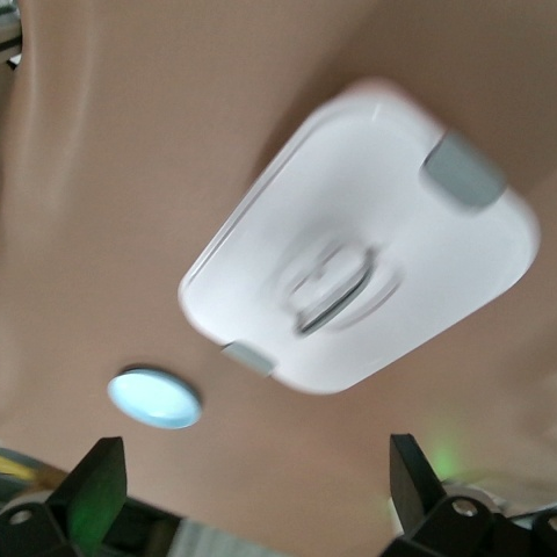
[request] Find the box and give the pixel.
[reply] (360, 237)
